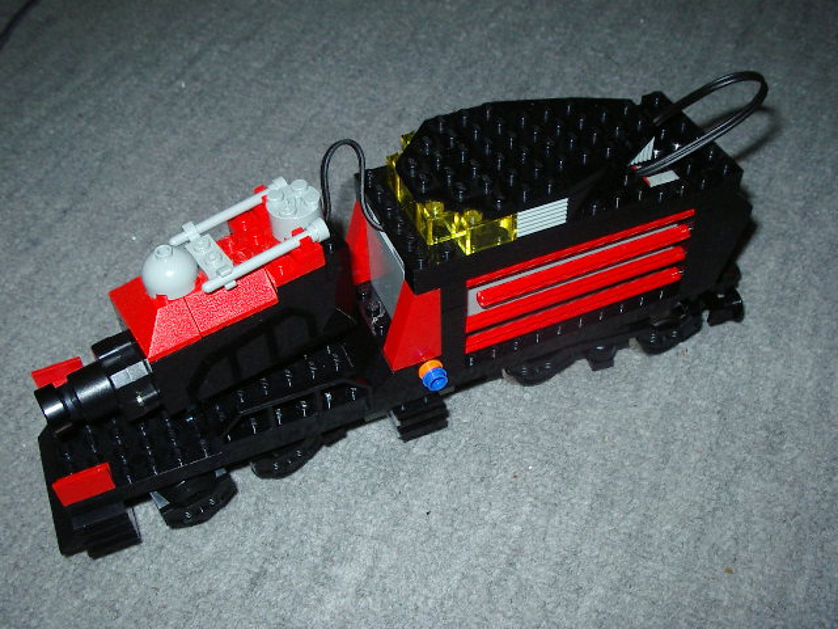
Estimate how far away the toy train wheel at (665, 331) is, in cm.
33.0
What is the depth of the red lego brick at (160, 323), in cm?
26.1
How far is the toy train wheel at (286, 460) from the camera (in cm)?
29.7
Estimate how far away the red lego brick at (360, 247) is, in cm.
30.2
